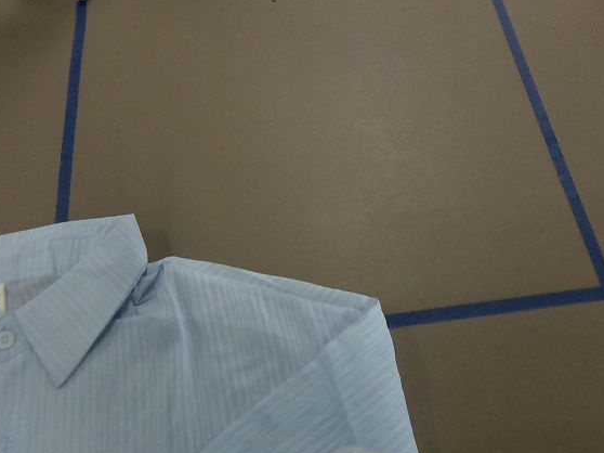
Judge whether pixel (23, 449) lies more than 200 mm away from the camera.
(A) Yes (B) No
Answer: A
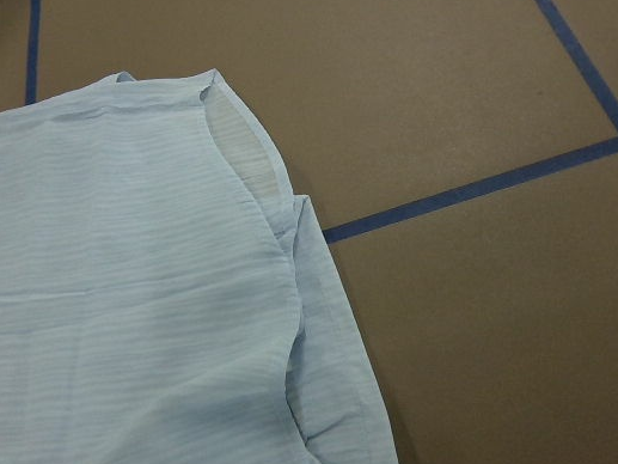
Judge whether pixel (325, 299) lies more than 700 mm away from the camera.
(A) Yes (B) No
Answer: B
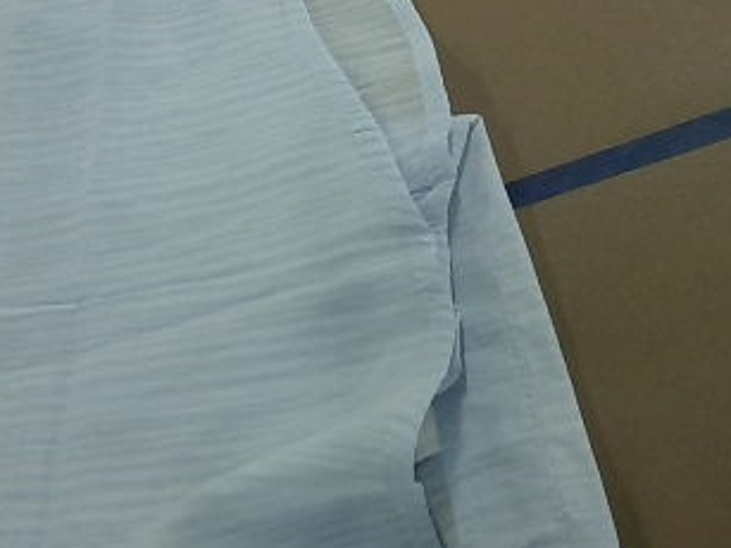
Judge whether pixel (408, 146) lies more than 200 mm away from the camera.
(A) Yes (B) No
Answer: A
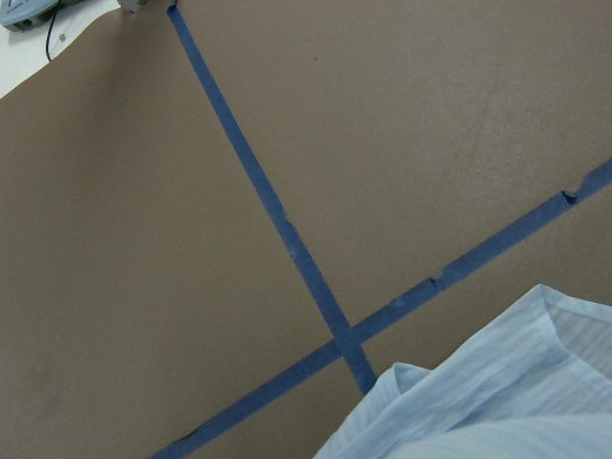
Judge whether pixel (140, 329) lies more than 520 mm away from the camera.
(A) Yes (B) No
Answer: B
